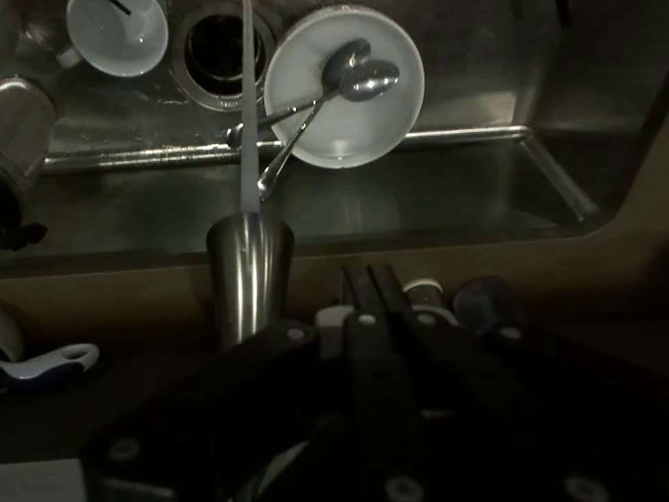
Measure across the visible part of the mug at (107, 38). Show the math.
True span: about 9.6 cm
Edge pixels: (70, 38), (167, 38)
Span in pixels = 167 - 70 = 97 px
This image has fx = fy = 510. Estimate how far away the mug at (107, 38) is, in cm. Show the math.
Distance = focal length * true span / span in pixels = 510 * 9.6 / 97 = 50.5 cm
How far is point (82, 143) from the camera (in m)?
0.642
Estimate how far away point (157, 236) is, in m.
0.566
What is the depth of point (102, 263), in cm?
50.6
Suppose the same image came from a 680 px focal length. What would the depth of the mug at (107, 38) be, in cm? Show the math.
Distance = focal length * true span / span in pixels = 680 * 9.6 / 97 = 67.3 cm
